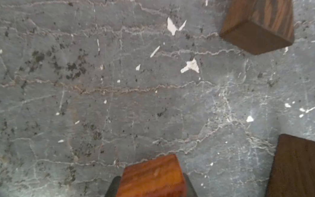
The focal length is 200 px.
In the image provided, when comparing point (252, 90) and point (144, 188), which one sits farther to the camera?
point (252, 90)

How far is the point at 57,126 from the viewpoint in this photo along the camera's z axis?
103mm

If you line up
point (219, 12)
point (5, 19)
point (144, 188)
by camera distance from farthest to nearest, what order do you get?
point (219, 12), point (5, 19), point (144, 188)

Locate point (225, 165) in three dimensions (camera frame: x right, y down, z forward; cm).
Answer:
(3.8, 3.5, 12.0)

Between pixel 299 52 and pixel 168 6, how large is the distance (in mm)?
88

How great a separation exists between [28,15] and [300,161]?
158 millimetres

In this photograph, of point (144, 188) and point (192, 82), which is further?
point (192, 82)

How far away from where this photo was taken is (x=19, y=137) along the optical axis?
10.0 centimetres

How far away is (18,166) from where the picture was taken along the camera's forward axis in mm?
100

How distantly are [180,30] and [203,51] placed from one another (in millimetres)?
18

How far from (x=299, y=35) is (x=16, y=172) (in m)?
0.178

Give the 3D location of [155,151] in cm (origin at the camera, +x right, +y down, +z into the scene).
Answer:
(-0.1, 2.6, 11.2)

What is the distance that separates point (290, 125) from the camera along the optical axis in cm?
12.8

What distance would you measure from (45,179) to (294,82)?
0.495 ft

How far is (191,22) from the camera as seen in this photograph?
0.115 metres

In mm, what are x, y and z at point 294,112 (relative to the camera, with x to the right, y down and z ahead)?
(84, 7, 128)

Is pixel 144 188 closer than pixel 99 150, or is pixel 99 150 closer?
pixel 144 188

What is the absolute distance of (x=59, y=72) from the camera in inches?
4.03

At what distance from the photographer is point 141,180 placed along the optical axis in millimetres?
80

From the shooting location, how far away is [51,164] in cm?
10.3

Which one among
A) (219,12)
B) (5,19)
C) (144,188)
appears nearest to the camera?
(144,188)

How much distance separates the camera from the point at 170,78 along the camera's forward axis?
4.47 inches
